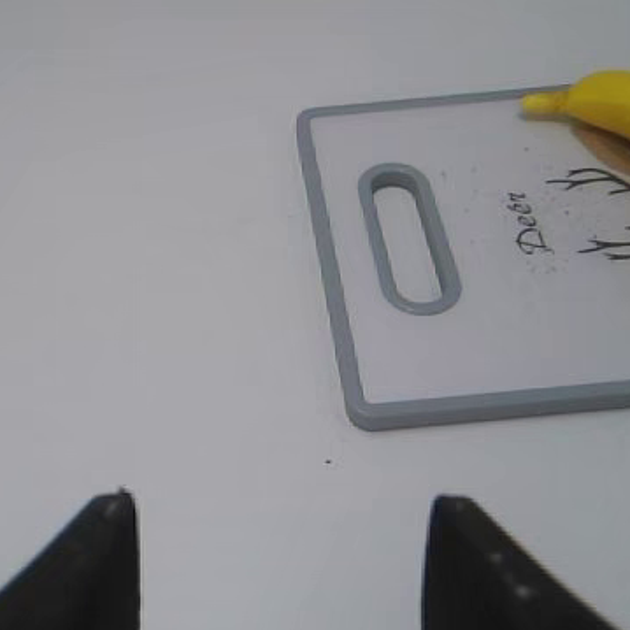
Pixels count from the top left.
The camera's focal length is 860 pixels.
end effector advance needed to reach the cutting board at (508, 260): 330 mm.
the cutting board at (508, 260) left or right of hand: Right.
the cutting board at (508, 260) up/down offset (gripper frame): Down by 49 mm.
